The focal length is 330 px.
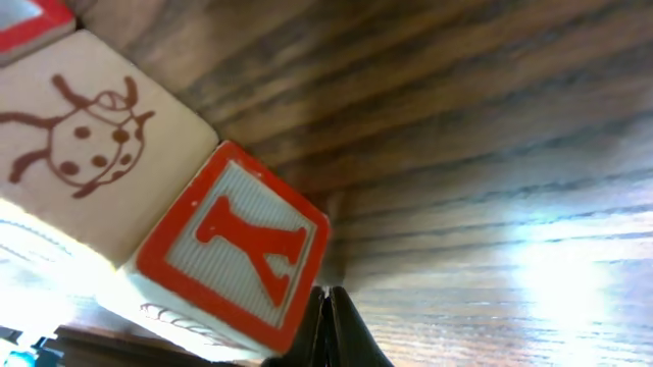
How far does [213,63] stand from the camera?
0.184ft

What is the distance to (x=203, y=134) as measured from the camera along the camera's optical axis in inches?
2.51

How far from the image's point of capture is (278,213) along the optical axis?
0.218 feet

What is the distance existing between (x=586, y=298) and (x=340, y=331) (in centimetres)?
5.3

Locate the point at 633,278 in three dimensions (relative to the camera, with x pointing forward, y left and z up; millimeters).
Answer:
(62, -58, -18)

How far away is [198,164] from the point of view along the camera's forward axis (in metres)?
0.06

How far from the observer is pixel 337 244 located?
8.3 centimetres

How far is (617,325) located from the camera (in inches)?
2.87

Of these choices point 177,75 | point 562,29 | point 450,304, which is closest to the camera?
point 562,29

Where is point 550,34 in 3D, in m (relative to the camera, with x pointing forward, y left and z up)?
(0.039, -0.027, 0.018)

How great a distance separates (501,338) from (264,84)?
92mm

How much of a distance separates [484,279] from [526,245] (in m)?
0.01

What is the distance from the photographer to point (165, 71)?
6.0cm

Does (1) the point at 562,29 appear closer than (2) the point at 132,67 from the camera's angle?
Yes

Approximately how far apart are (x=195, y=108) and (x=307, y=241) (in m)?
0.04

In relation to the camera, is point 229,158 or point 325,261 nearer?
point 229,158

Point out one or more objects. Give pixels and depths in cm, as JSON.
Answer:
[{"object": "cream block", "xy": [87, 143], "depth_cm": 5.1}]

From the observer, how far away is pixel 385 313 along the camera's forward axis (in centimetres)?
10.1
